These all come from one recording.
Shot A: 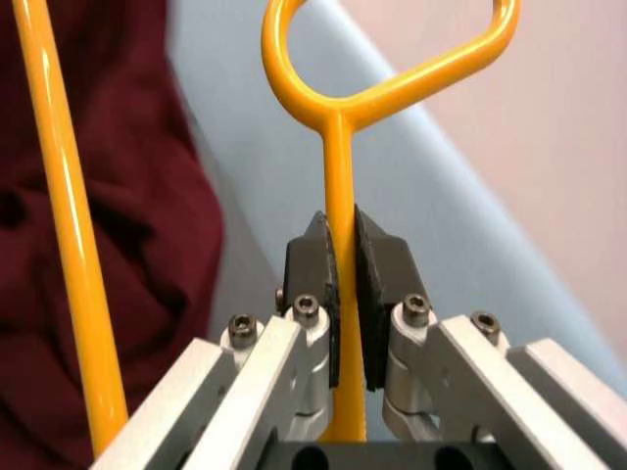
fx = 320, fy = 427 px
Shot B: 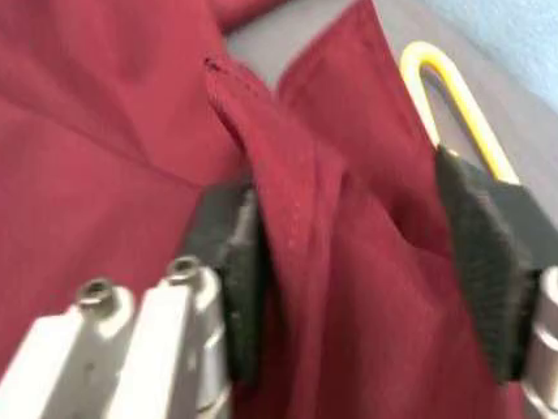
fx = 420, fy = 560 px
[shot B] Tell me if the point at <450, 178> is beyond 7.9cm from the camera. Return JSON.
{"answer": true}
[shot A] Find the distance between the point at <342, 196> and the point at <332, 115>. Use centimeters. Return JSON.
{"answer_cm": 2.8}
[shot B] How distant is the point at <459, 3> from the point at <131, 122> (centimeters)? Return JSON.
{"answer_cm": 31.2}
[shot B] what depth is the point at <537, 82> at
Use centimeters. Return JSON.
{"answer_cm": 37.3}
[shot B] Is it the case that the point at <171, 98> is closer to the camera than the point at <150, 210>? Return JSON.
{"answer": false}
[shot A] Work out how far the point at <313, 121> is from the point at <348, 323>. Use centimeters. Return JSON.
{"answer_cm": 6.4}
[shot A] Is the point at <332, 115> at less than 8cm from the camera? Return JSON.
{"answer": false}
